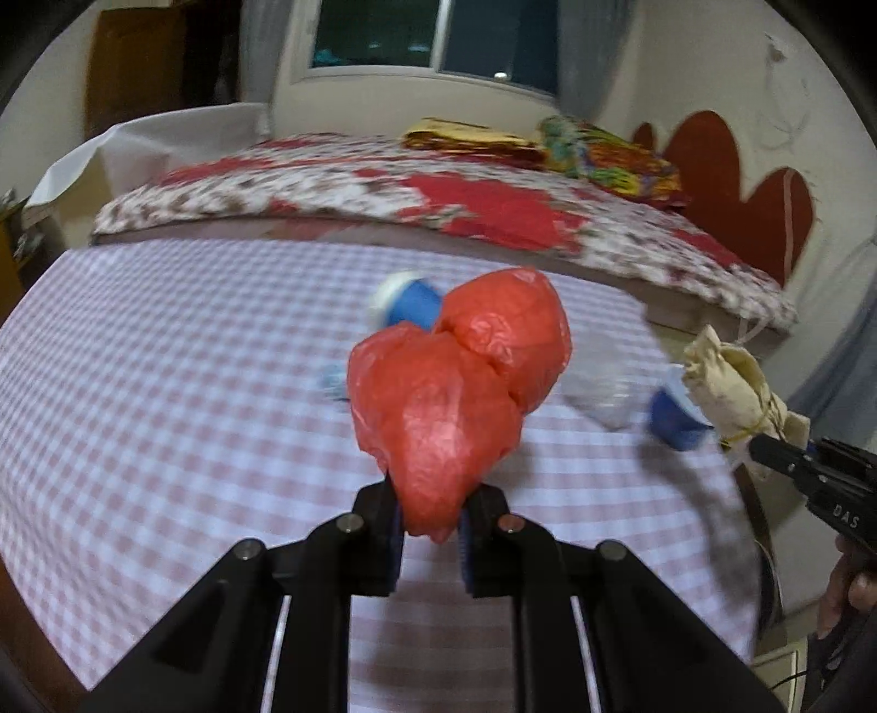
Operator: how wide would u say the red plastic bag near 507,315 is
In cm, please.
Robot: Roughly 5 cm.
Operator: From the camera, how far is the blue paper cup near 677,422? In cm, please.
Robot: Roughly 25 cm.
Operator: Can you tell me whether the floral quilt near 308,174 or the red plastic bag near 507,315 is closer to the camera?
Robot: The red plastic bag.
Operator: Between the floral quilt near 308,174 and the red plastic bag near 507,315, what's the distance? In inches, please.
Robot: Roughly 23 in.
